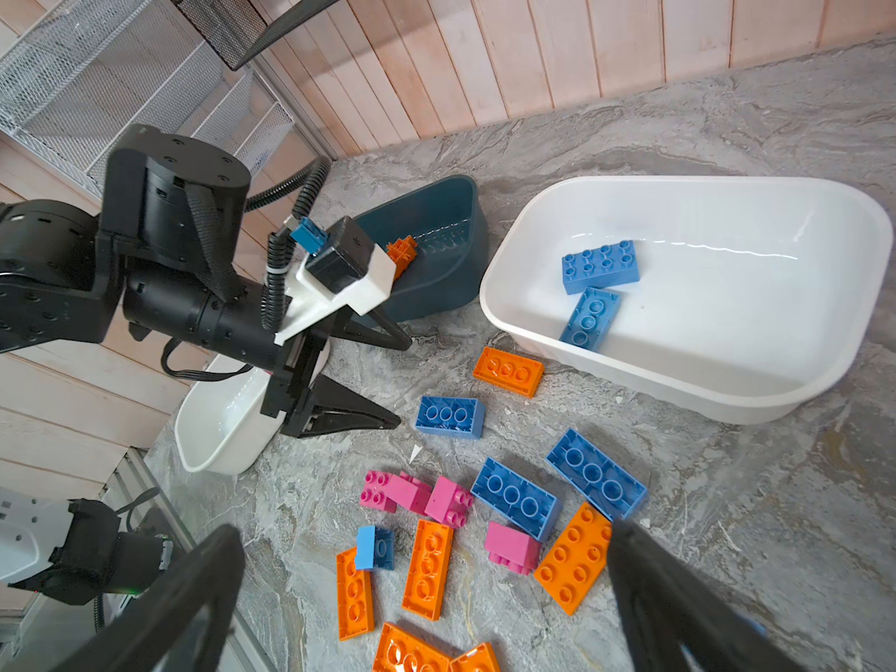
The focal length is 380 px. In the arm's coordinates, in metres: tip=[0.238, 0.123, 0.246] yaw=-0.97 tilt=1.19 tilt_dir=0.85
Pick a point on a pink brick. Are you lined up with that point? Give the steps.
Pink brick: pixel (449, 505)
Where the gripper would land if lowered vertically: (596, 598)
Error right in the image ≈ -0.094 m
Error up in the image ≈ 0.062 m
Image right, in the arm's axes = (cos(yaw), sin(yaw)) = (cos(-0.97), sin(-0.97)) = (0.565, -0.825)
Image up, in the arm's axes = (-sin(yaw), cos(yaw)) = (0.825, 0.565)
Move = error right × image right + error up × image up = -0.094 × (0.565, -0.825) + 0.062 × (0.825, 0.565) = (-0.002, 0.113) m
Goal = tip + move = (0.238, 0.123) + (-0.002, 0.113) = (0.236, 0.236) m
Distance to move = √((-0.002)² + 0.113²) = 0.113 m
Lined up (within 0.02 m)? 0.113 ≥ 0.02, so no
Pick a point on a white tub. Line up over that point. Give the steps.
White tub: pixel (736, 330)
Where the gripper would land if lowered vertically: (596, 598)
Error right in the image ≈ 0.145 m
Error up in the image ≈ 0.154 m
Image right, in the arm's axes = (cos(yaw), sin(yaw)) = (cos(-0.97), sin(-0.97)) = (0.565, -0.825)
Image up, in the arm's axes = (-sin(yaw), cos(yaw)) = (0.825, 0.565)
Move = error right × image right + error up × image up = 0.145 × (0.565, -0.825) + 0.154 × (0.825, 0.565) = (0.209, -0.033) m
Goal = tip + move = (0.238, 0.123) + (0.209, -0.033) = (0.447, 0.090) m
Distance to move = √(0.209² + (-0.033)²) = 0.212 m
Lined up before moving (within 0.02 m)? 0.212 ≥ 0.02, so no
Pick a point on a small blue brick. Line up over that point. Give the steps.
Small blue brick: pixel (602, 267)
Where the gripper would land if lowered vertically: (596, 598)
Error right in the image ≈ 0.074 m
Error up in the image ≈ 0.234 m
Image right, in the arm's axes = (cos(yaw), sin(yaw)) = (cos(-0.97), sin(-0.97)) = (0.565, -0.825)
Image up, in the arm's axes = (-sin(yaw), cos(yaw)) = (0.825, 0.565)
Move = error right × image right + error up × image up = 0.074 × (0.565, -0.825) + 0.234 × (0.825, 0.565) = (0.235, 0.071) m
Goal = tip + move = (0.238, 0.123) + (0.235, 0.071) = (0.473, 0.194) m
Distance to move = √(0.235² + 0.071²) = 0.245 m
Lined up before moving (within 0.02 m)? 0.245 ≥ 0.02, so no
